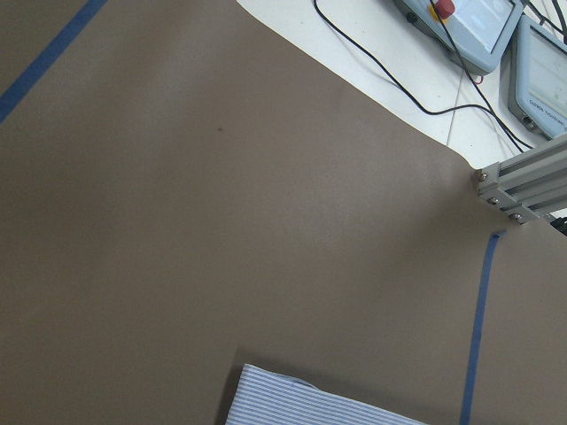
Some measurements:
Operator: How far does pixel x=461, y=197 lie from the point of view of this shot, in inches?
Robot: 15.8 in
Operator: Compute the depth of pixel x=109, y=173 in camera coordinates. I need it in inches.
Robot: 10.5 in
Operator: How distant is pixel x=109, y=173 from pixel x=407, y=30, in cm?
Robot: 52.1 cm
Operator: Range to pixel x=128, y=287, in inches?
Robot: 9.8 in
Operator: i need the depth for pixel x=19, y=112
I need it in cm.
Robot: 25.3 cm
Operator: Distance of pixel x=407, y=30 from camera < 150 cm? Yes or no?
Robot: Yes
